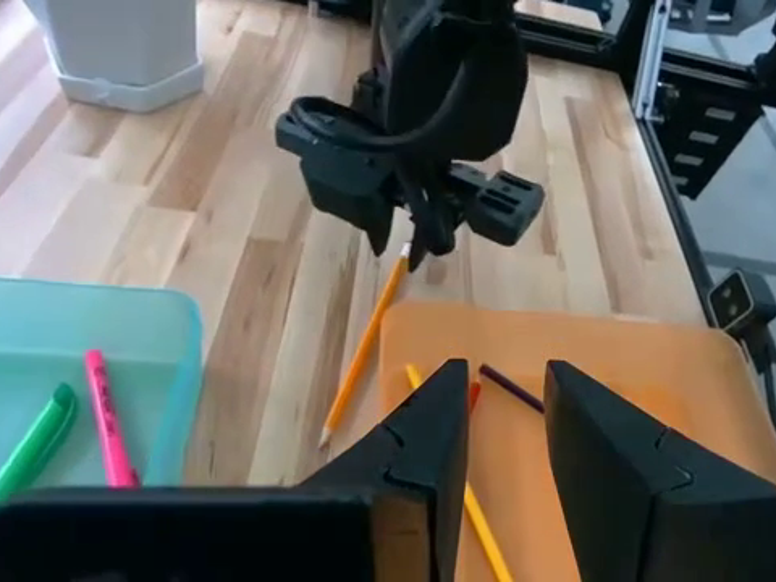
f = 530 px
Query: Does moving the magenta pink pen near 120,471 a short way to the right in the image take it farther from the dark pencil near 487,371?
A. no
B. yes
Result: A
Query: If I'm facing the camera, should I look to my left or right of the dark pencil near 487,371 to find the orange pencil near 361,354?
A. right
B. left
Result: A
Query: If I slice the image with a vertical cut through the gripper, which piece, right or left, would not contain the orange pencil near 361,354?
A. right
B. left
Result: A
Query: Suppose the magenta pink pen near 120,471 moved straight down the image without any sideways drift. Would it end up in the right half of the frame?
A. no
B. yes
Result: A
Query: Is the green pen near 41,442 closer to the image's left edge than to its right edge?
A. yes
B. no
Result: A
